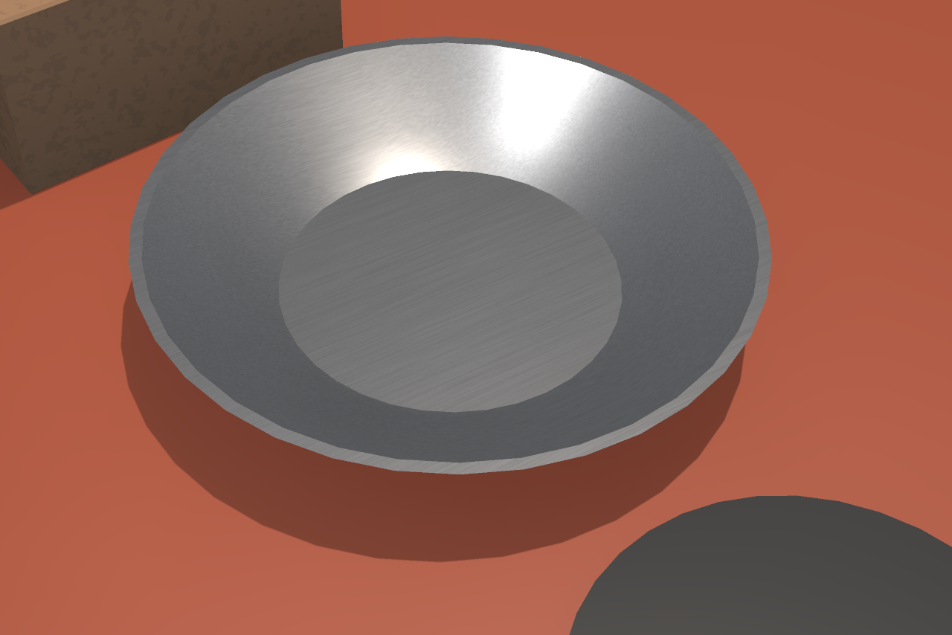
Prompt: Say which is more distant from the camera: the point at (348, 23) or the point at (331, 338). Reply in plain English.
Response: The point at (348, 23).

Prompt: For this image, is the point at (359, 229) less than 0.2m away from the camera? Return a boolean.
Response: false

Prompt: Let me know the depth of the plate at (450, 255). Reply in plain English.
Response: About 0.369m.

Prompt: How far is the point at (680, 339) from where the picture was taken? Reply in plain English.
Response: It's 0.336m away.

